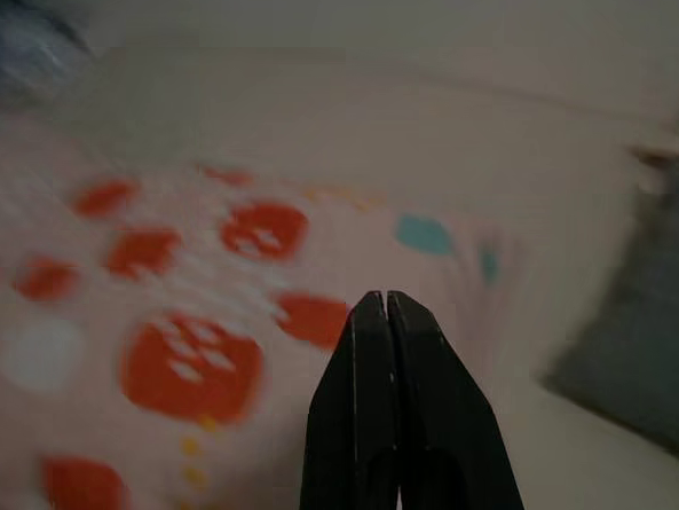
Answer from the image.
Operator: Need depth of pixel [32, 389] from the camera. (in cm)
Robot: About 29.1 cm
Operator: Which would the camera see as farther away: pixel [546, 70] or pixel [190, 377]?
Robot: Pixel [546, 70]
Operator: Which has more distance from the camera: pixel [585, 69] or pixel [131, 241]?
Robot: Pixel [585, 69]
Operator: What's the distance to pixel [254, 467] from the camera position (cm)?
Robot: About 26.5 cm
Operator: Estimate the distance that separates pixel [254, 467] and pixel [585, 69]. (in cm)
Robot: About 88.3 cm
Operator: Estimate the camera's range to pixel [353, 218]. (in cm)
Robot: About 38.8 cm
